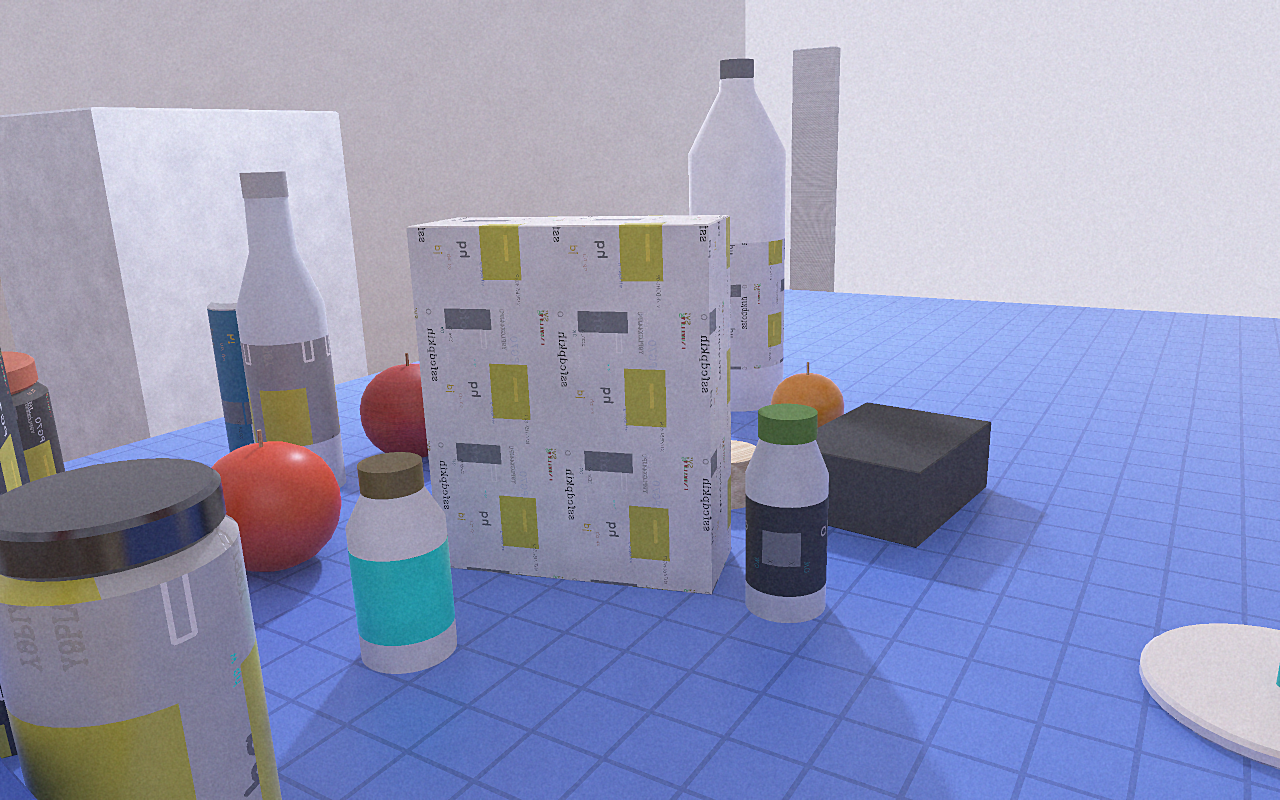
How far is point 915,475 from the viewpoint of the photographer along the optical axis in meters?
0.55

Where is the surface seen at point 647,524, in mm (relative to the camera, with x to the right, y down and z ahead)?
(4, 69, 505)

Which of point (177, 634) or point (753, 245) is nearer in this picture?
point (177, 634)

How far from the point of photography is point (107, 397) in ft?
5.37

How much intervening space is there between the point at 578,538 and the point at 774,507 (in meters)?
0.12

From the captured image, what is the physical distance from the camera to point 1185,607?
18.82 inches

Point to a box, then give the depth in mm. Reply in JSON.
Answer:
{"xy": [579, 394], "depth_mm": 495}

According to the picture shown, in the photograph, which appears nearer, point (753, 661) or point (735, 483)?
point (753, 661)

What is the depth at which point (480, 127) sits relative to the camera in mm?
4526

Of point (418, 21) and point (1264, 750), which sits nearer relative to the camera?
point (1264, 750)

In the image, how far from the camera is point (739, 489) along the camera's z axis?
2.041 feet

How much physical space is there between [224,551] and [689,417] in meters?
0.25

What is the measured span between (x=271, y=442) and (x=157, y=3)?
3.65 meters

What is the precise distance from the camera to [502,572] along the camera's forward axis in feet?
1.77

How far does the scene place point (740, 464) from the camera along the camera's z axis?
617 mm

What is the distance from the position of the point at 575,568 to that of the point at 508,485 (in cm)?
6.1

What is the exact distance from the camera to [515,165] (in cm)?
470.9

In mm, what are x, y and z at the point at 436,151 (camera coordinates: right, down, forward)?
(-973, -1189, 4381)
